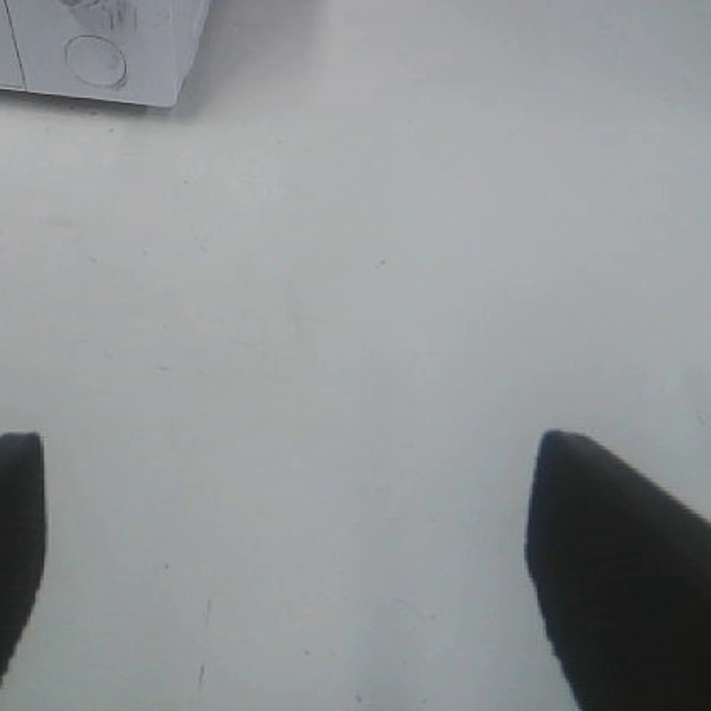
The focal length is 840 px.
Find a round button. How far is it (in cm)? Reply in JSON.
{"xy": [95, 58], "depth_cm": 49.3}
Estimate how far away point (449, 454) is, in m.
0.394
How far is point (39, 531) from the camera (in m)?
0.117
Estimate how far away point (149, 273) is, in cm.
45.4
